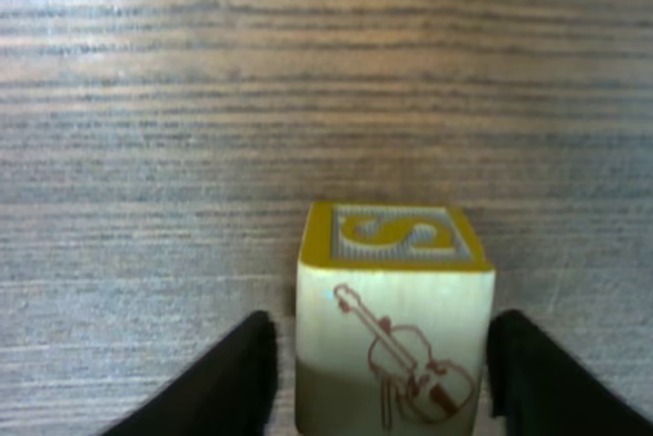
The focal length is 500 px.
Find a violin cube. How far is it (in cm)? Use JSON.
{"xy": [395, 268], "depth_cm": 7.9}
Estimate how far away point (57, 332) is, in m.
0.104
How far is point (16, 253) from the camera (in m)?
0.099
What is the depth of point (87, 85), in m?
0.092
